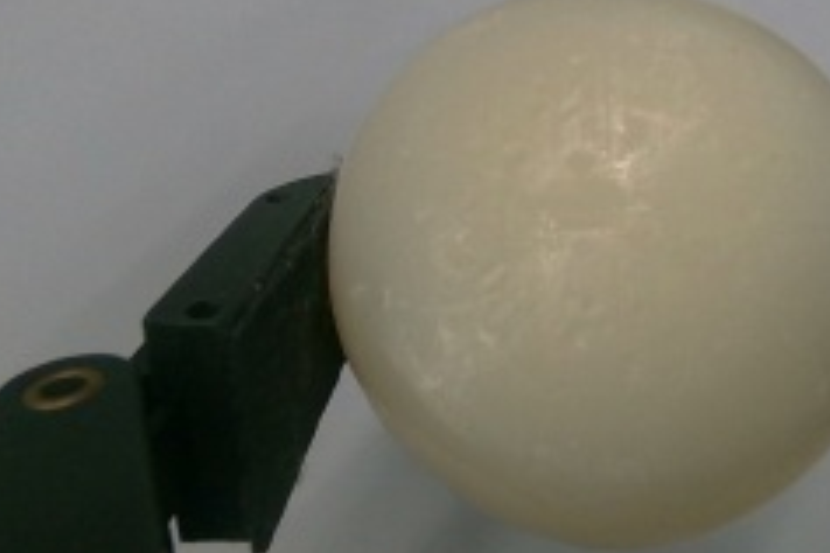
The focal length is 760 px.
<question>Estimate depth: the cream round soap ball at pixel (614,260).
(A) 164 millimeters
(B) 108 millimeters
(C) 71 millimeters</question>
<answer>(C) 71 millimeters</answer>
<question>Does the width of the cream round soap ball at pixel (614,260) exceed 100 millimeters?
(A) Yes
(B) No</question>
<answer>(B) No</answer>
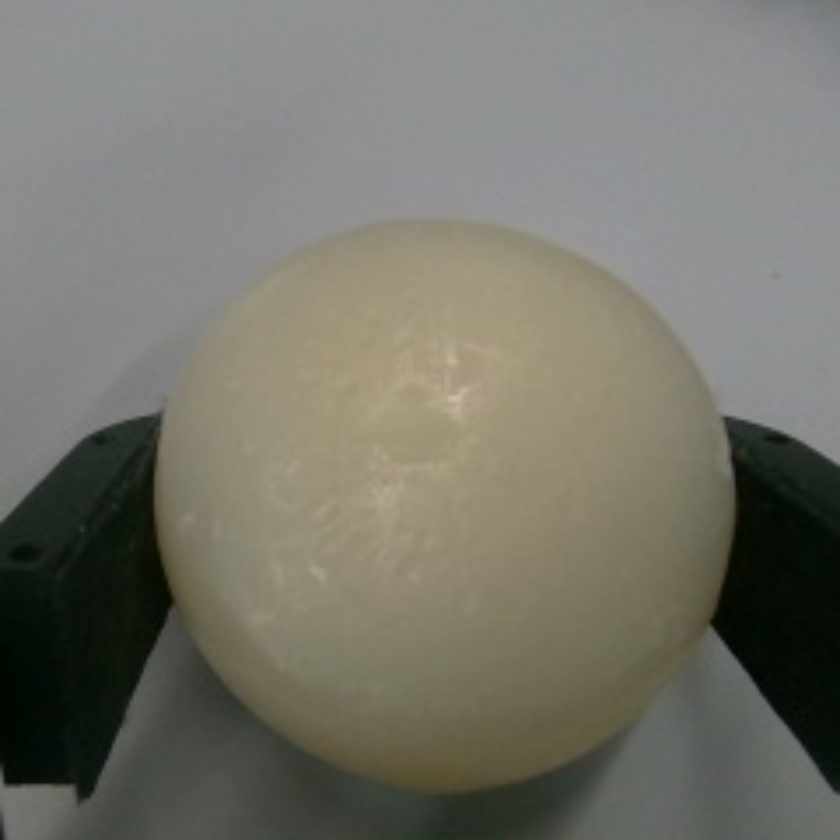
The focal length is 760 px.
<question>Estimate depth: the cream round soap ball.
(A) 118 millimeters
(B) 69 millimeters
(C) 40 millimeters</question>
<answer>(B) 69 millimeters</answer>
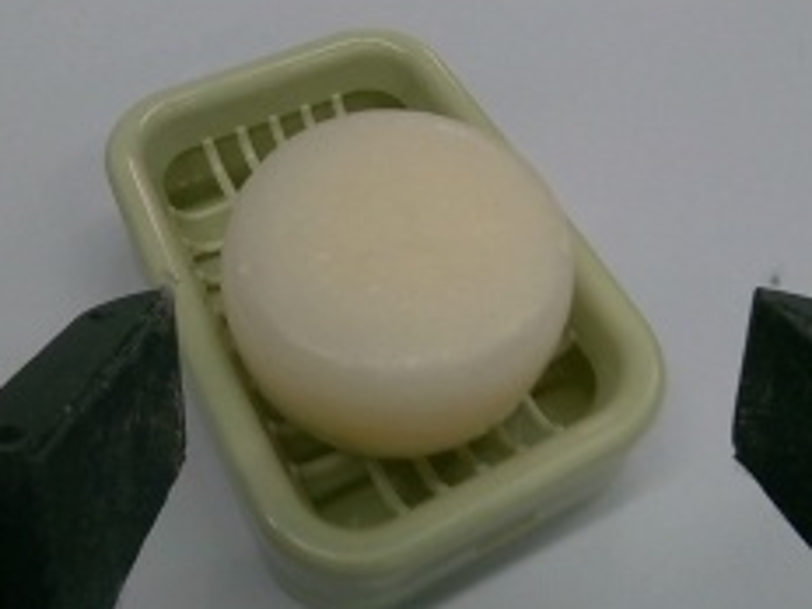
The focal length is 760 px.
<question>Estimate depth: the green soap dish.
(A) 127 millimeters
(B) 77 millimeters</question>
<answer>(A) 127 millimeters</answer>
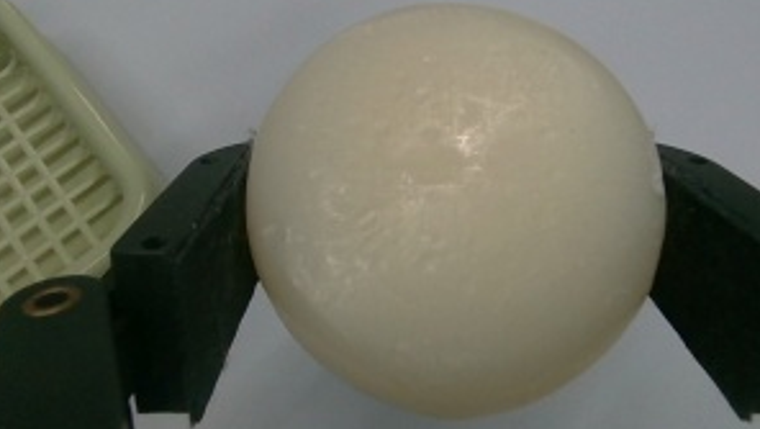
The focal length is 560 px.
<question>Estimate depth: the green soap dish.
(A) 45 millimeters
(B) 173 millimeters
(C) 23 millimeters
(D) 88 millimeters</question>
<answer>(B) 173 millimeters</answer>
